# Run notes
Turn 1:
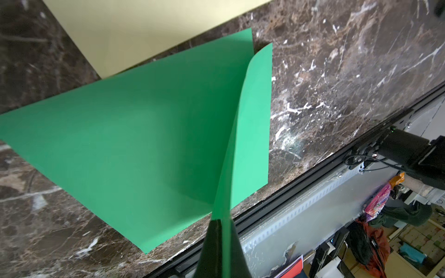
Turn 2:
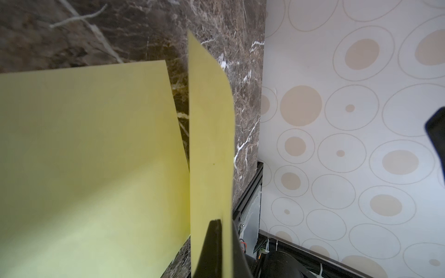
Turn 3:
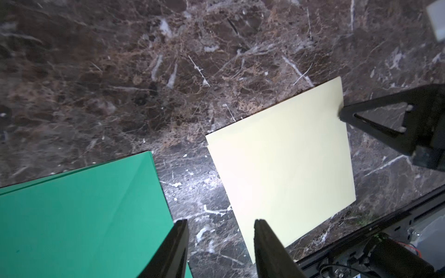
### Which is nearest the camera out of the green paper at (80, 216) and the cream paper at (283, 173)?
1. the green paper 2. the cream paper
1.

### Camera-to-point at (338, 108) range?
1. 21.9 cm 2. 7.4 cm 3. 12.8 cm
1.

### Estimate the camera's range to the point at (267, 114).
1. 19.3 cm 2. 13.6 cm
1.

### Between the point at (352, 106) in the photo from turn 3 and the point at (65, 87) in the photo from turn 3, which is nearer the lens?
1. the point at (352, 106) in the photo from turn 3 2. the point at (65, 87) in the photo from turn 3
2.

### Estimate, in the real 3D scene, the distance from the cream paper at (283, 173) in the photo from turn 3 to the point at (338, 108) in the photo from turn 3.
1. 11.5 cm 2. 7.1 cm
1.

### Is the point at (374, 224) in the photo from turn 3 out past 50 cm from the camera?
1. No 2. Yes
1.

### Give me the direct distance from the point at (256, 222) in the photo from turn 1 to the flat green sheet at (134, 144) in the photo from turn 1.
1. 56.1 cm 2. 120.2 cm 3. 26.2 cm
3.

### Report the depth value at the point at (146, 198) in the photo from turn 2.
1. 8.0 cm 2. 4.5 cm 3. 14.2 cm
3.

